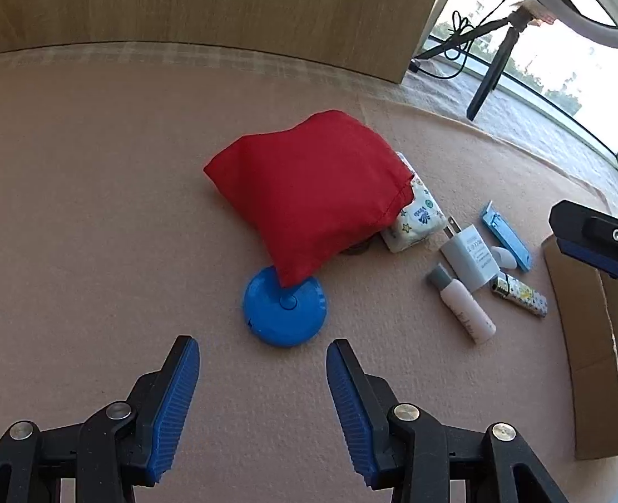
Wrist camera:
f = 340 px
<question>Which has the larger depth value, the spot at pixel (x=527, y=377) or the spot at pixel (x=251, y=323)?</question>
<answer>The spot at pixel (x=527, y=377) is the more distant one.</answer>
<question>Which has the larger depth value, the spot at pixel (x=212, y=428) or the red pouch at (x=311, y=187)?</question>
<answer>The red pouch at (x=311, y=187) is the more distant one.</answer>
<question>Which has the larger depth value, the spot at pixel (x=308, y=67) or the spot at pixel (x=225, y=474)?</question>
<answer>The spot at pixel (x=308, y=67) is the more distant one.</answer>
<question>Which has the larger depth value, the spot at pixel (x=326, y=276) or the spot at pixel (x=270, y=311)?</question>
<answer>The spot at pixel (x=326, y=276) is the more distant one.</answer>
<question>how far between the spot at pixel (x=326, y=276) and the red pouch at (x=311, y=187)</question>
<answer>About 2.5 inches apart.</answer>
